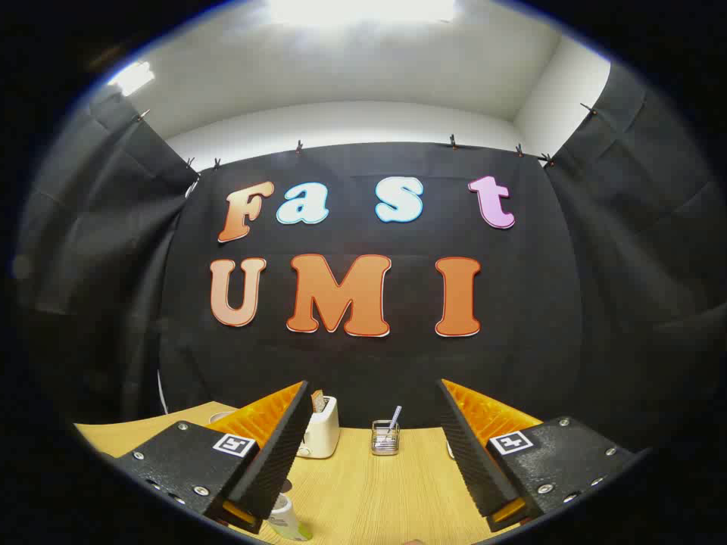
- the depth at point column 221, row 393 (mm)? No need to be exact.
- 725mm
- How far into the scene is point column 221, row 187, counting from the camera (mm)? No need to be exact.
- 1072mm
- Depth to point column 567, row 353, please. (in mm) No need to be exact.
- 622mm
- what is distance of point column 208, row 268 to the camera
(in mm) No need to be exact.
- 908mm
